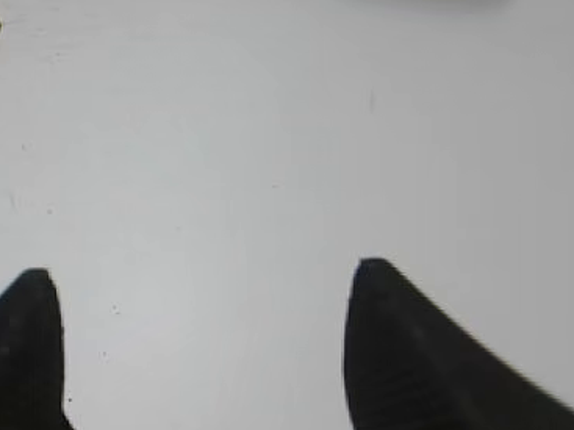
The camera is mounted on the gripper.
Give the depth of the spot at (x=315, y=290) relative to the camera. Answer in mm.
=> 382 millimetres.
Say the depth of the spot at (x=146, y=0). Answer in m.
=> 0.49 metres.
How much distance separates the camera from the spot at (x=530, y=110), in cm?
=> 45 centimetres.
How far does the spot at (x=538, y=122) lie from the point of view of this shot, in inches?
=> 18 inches.
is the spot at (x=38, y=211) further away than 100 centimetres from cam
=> No.
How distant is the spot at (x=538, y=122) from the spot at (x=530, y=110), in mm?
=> 10 millimetres.
